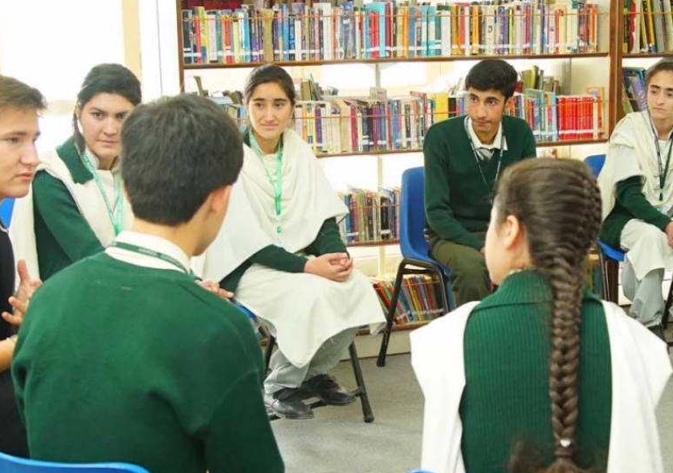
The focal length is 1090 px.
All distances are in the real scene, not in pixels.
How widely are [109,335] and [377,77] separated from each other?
12.6 ft

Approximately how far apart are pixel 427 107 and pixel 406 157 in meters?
0.40

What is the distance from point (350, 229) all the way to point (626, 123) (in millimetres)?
1328

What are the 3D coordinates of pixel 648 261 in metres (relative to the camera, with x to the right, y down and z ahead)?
(1.32, 0.11, 4.56)

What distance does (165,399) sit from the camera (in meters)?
1.63

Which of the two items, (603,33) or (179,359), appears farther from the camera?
(603,33)

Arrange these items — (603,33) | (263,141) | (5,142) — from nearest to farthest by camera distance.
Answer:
(5,142) < (263,141) < (603,33)

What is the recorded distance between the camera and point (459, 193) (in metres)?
4.63

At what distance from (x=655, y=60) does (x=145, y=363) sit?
456 centimetres

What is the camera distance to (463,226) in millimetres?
4557

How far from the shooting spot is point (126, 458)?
1.65 m

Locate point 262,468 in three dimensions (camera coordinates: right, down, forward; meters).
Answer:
(-0.11, 0.36, 1.70)

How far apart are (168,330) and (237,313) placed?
140 mm

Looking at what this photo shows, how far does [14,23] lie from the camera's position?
17.1 ft

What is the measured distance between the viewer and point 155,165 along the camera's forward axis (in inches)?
70.5

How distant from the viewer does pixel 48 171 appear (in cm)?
333

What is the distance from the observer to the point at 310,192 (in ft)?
13.9

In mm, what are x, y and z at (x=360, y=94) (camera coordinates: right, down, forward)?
(118, -689, 5308)

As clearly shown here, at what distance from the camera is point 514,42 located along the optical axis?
5161 millimetres

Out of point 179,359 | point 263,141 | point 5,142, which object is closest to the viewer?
point 179,359

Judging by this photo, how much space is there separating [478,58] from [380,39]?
493 millimetres

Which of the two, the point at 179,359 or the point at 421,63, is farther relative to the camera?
the point at 421,63

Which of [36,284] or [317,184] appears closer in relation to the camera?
[36,284]
